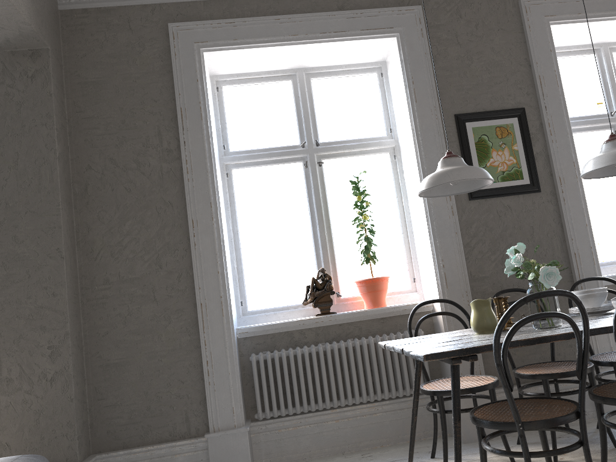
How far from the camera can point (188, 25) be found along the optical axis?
11.8 feet

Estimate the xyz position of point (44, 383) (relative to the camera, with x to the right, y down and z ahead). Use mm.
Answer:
(-1616, 861, 3008)

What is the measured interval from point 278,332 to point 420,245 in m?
1.17

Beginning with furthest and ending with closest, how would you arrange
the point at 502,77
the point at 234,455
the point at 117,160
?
the point at 502,77
the point at 117,160
the point at 234,455

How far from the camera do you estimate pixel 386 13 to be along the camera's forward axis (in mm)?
3758

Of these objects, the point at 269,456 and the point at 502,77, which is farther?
the point at 502,77

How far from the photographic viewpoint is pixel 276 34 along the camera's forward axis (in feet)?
12.0

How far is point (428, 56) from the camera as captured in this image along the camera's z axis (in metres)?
3.74

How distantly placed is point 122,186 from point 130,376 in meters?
1.19

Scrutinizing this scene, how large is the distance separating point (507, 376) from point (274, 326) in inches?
74.1

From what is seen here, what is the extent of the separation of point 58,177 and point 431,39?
8.66ft

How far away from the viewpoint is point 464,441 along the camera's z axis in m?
3.34

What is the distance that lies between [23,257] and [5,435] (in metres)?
0.99

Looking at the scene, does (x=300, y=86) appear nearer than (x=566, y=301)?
No

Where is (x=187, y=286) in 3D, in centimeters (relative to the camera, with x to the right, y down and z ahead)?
(-91, 35, 336)

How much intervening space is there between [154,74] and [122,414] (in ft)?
7.12

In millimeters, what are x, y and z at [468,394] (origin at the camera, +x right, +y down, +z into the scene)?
(813, 970, 3154)

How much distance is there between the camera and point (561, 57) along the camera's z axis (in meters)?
4.34

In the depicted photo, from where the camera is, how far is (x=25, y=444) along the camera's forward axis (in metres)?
2.95

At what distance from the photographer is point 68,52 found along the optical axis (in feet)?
11.5

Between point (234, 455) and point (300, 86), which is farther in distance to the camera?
point (300, 86)

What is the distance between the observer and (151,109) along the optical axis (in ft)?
11.5

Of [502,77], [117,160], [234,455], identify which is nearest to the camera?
[234,455]
